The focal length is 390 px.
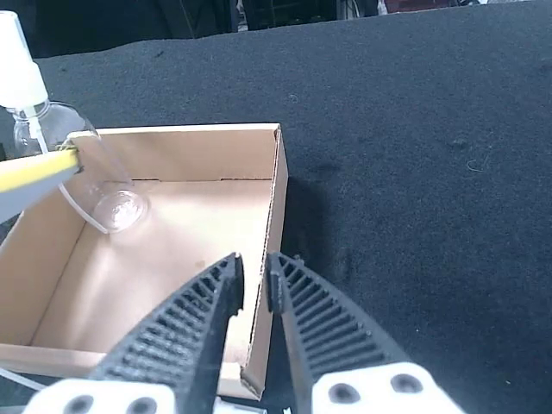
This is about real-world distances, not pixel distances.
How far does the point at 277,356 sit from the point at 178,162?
143 millimetres

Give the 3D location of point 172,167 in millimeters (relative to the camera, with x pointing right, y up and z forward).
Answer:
(-70, 25, 277)

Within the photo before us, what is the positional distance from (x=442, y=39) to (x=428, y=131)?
10.3cm

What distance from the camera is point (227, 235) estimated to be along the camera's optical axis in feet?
0.84

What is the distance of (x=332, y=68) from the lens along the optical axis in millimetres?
330

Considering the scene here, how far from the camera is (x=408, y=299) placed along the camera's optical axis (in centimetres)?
21.7

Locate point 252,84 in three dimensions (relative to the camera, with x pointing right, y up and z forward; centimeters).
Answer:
(-1.6, 10.1, 33.6)

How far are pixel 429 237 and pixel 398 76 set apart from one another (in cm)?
14.3

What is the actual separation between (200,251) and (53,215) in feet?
0.32

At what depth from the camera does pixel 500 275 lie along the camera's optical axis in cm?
21.6

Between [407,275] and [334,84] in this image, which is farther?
[334,84]

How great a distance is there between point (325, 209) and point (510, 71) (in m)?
0.18

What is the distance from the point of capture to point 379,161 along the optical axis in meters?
0.27

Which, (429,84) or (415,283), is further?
(429,84)

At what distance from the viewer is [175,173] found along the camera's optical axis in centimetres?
28.2

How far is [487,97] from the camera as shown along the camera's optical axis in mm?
285

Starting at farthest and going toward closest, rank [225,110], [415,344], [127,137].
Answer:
[225,110] → [127,137] → [415,344]

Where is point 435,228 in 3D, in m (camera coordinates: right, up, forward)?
(0.099, -0.016, 0.237)

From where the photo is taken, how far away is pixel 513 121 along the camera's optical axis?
270mm

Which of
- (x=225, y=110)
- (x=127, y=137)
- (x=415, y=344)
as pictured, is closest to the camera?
(x=415, y=344)

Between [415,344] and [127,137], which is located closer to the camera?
[415,344]

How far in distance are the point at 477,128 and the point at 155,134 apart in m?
0.22

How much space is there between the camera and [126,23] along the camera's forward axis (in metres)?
0.69
